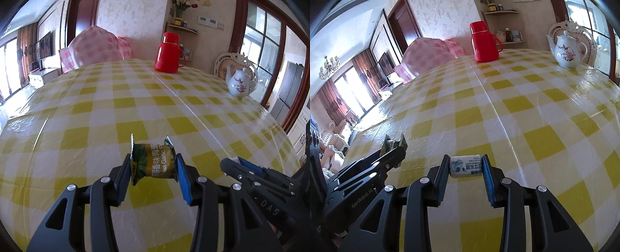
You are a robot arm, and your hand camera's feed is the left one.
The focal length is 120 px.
<question>In terms of distance from the camera, does the point at (190, 85) exceed the yellow checked tablecloth near (135, 100)?</question>
<answer>yep</answer>
<question>How far back from the lens is the red thermos jug near (169, 53), in inches? Leave out the unit.</question>
<answer>20.8</answer>
<question>Which one is less deep in the scene, the white floral teapot near (239, 84) or the pink checked cover near (92, 48)?</question>
<answer>white floral teapot</answer>
<question>Distance of the point at (56, 116) from camera < 5 inches?</question>
<answer>nope</answer>
<question>Guess how far the point at (126, 42) is from the lens. [inches] Leave out the unit.</question>
<answer>41.5</answer>
